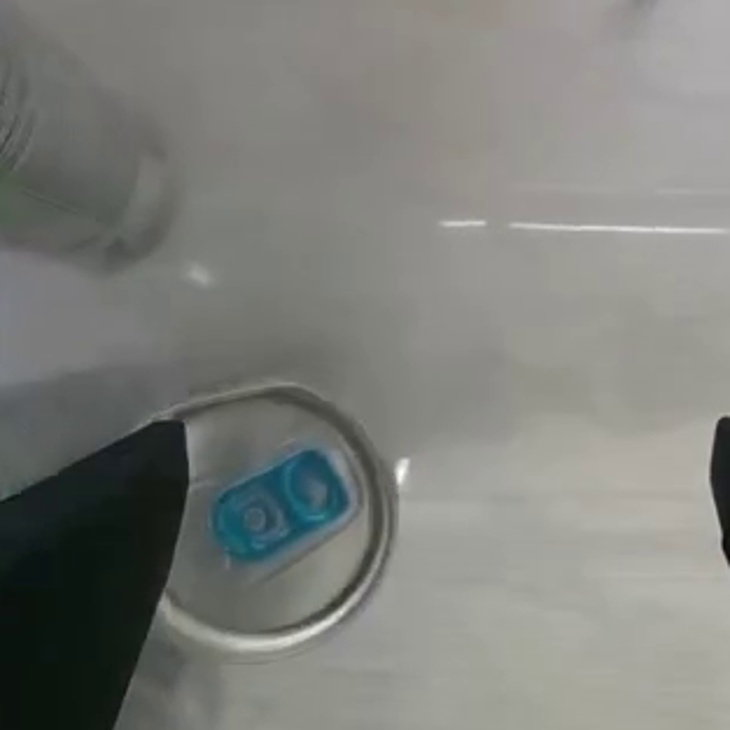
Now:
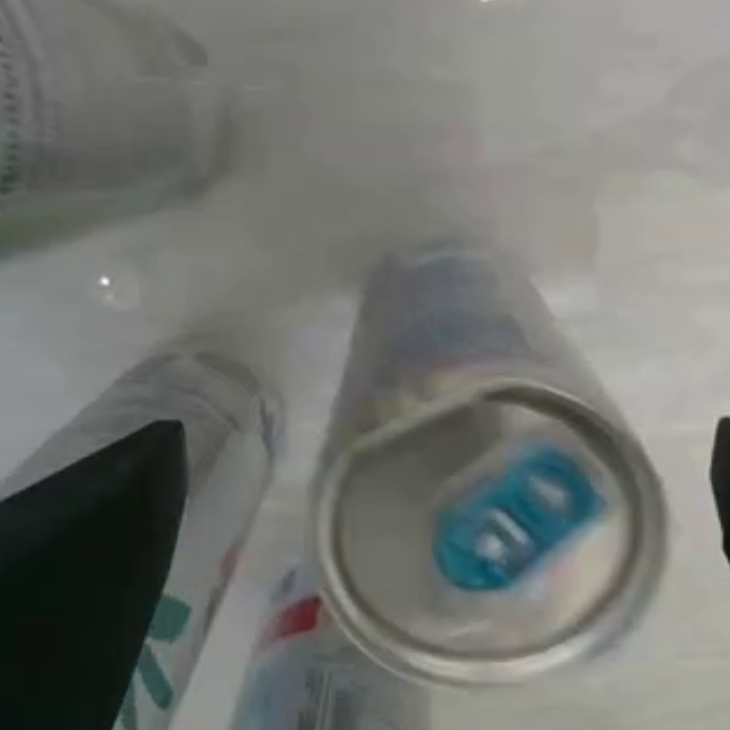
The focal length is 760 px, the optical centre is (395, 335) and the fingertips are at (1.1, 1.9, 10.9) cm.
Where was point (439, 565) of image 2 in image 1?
[213, 526]
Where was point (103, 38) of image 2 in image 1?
[82, 100]
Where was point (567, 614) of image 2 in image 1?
[309, 600]
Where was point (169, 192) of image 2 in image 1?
[97, 246]
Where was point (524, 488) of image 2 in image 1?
[291, 477]
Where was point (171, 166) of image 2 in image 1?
[105, 221]
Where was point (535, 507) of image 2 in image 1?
[297, 494]
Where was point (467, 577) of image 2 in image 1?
[232, 542]
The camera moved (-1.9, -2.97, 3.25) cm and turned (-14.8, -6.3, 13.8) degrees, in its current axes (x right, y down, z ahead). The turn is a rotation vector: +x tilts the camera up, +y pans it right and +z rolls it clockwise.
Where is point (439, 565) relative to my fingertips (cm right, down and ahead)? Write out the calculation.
Match in image 1: (213, 526)
Lens distortion: small
With the camera's turn undone = (213, 526) rotated by (14.8, 6.3, -13.8) degrees = (329, 352)
Parallax in y = 352 - 565 = -213 px
Pixels from centre = 352 - 335 = 17 px
Depth = (focal length * move down - pixels from centre * move ahead) / parallax = (760 * (-2.97) - 17 * 3.25) / (-213) = (-2257.2 - 55.25) / (-213) = -2312.45 / (-213) = 10.9 cm
Right of the camera = (x - centre x) * depth / focal length = (439 - 395) * 10.9 / 760 = 0.6 cm
Down from the camera = (y - centre y) * depth / focal length = (565 - 335) * 10.9 / 760 = 3.3 cm
From the fingertips = (right, down, depth) - fingertips = (0.6, 3.3, 10.9) - (1.1, 1.9, 10.9) = (-0.5, 1.4, 0.0) cm
Is that point where the fingertips would close? maybe
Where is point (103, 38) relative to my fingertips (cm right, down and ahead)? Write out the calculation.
Match in image 1: (82, 100)
Lens distortion: small
With the camera's turn undone = (82, 100) rotated by (14.8, 6.3, -13.8) degrees = (75, -39)
Parallax in y = -39 - 38 = -77 px
Pixels from centre = -39 - 335 = -374 px
Depth = (focal length * move down - pixels from centre * move ahead) / parallax = (760 * (-2.97) - (-374) * 3.25) / (-77) = (-2257.2 - (-1215.5)) / (-77) = -1041.7 / (-77) = 13.5 cm
Right of the camera = (x - centre x) * depth / focal length = (103 - 395) * 13.5 / 760 = -5.2 cm
Down from the camera = (y - centre y) * depth / focal length = (38 - 335) * 13.5 / 760 = -5.3 cm
From the fingertips = (right, down, depth) - fingertips = (-5.2, -5.3, 13.5) - (1.1, 1.9, 10.9) = (-6.3, -7.2, 2.6) cm
Is that point where the fingertips would close? no
